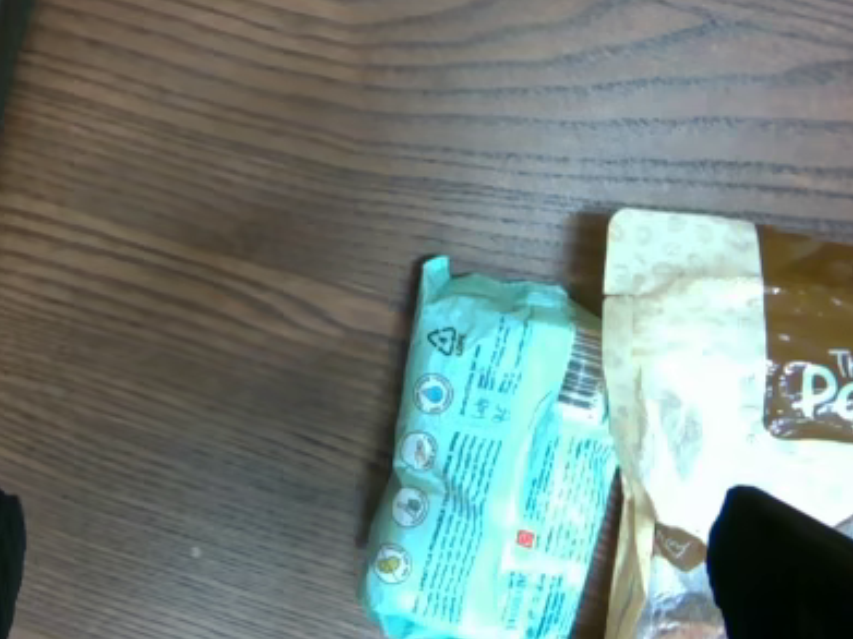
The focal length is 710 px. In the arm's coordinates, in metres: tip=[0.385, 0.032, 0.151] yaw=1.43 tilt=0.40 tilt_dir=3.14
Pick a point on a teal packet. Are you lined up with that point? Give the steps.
Teal packet: at (491, 511)
Where the gripper would land: (378, 340)
Error right in the image: about 0.037 m
Error up in the image: about -0.050 m
Image right, in the arm's axes = (cos(yaw), sin(yaw)) = (cos(1.43), sin(1.43)) = (0.140, 0.990)
Image up, in the arm's axes = (-sin(yaw), cos(yaw)) = (-0.990, 0.140)
Move = error right * image right + error up * image up = 0.037 * (0.140, 0.990) + (-0.050) * (-0.990, 0.140) = (0.055, 0.030) m
Target = tip + move = (0.385, 0.032) + (0.055, 0.030) = (0.440, 0.062) m
Length of the move = sqrt(0.055^2 + 0.030^2) = 0.063 m
Lined up (within 0.02 m)? 0.063 >= 0.02, so no
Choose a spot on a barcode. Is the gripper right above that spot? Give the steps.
Barcode: at (583, 395)
Where the gripper would land: (378, 340)
Error right in the image: about 0.067 m
Error up in the image: about -0.014 m
Image right, in the arm's axes = (cos(yaw), sin(yaw)) = (cos(1.43), sin(1.43)) = (0.140, 0.990)
Image up, in the arm's axes = (-sin(yaw), cos(yaw)) = (-0.990, 0.140)
Move = error right * image right + error up * image up = 0.067 * (0.140, 0.990) + (-0.014) * (-0.990, 0.140) = (0.023, 0.064) m
Target = tip + move = (0.385, 0.032) + (0.023, 0.064) = (0.408, 0.096) m
Length of the move = sqrt(0.023^2 + 0.064^2) = 0.068 m
Lined up (within 0.02 m)? 0.068 >= 0.02, so no
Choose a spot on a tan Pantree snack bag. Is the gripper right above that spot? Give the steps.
Tan Pantree snack bag: at (830, 369)
Where the gripper would land: (378, 340)
Error right in the image: about 0.125 m
Error up in the image: about 0.003 m
Image right, in the arm's axes = (cos(yaw), sin(yaw)) = (cos(1.43), sin(1.43)) = (0.140, 0.990)
Image up, in the arm's axes = (-sin(yaw), cos(yaw)) = (-0.990, 0.140)
Move = error right * image right + error up * image up = 0.125 * (0.140, 0.990) + 0.003 * (-0.990, 0.140) = (0.015, 0.124) m
Target = tip + move = (0.385, 0.032) + (0.015, 0.124) = (0.400, 0.156) m
Length of the move = sqrt(0.015^2 + 0.124^2) = 0.125 m
Lined up (within 0.02 m)? 0.125 >= 0.02, so no
